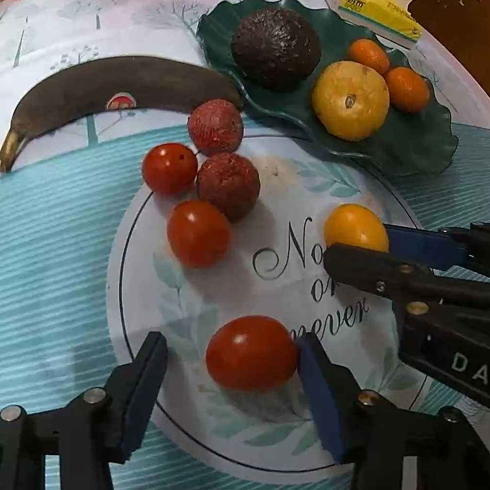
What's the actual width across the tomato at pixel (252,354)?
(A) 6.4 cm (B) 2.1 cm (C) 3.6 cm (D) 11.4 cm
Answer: (C)
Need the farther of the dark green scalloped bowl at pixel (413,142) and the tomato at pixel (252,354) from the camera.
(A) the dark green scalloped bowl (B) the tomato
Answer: (A)
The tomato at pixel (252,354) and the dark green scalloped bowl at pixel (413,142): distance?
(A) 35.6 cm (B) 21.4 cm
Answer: (B)
